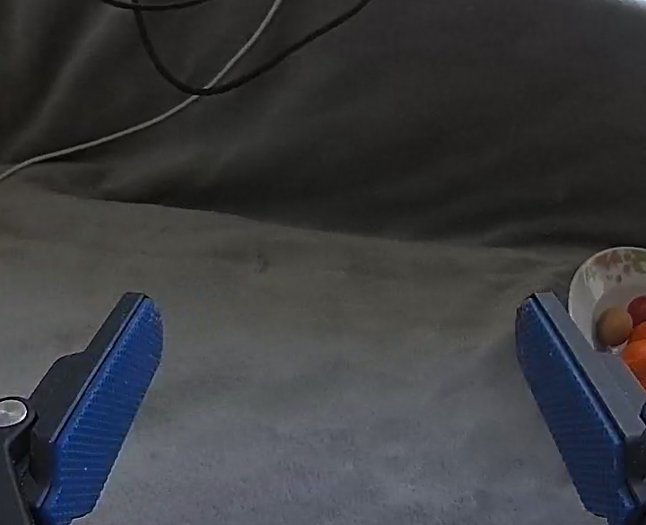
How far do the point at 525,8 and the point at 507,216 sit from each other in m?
0.167

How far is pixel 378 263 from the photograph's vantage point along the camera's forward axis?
1.151 feet

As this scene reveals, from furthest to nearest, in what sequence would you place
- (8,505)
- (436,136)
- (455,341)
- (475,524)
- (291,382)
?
1. (436,136)
2. (455,341)
3. (291,382)
4. (475,524)
5. (8,505)

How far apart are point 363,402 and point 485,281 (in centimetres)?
13.1

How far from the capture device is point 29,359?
0.808ft

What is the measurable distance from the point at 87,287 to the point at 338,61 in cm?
19.7

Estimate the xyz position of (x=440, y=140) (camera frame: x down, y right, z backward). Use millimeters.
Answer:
(-80, 79, -356)

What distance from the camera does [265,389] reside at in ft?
0.893

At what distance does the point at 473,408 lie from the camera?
0.942 ft

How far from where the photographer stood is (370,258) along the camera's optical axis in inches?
13.86

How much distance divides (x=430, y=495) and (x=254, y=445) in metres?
0.086

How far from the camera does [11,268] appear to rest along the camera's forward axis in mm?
279

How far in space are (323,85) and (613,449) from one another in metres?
0.290

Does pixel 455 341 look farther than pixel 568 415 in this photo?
Yes

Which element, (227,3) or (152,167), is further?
(152,167)

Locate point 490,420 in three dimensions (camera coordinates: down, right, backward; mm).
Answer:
(89, 89, -284)

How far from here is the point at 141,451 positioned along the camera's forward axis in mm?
233

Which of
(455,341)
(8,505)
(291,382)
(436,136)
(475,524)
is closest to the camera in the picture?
(8,505)

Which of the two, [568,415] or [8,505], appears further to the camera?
[568,415]

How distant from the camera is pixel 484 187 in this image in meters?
0.388

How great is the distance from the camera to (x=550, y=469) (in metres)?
0.265

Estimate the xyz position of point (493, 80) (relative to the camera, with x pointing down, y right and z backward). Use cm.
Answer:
(-11.4, 10.9, -32.6)

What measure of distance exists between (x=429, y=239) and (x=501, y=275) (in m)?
0.068
